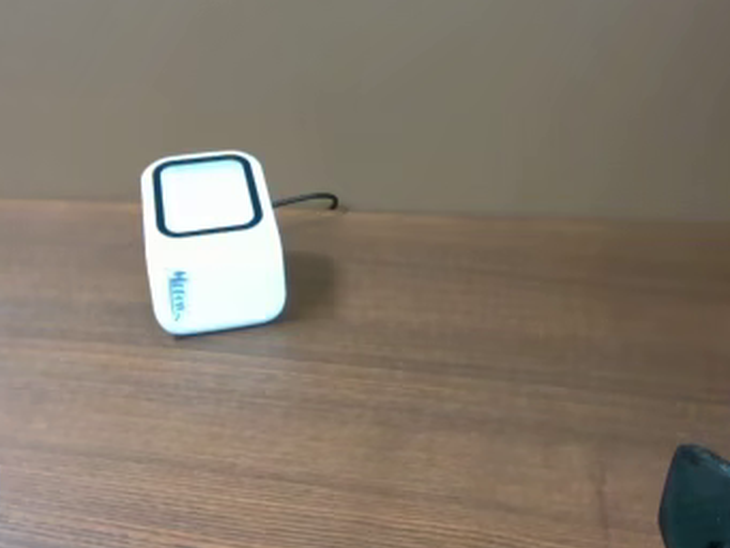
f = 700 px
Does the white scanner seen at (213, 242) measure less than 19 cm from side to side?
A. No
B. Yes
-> B.
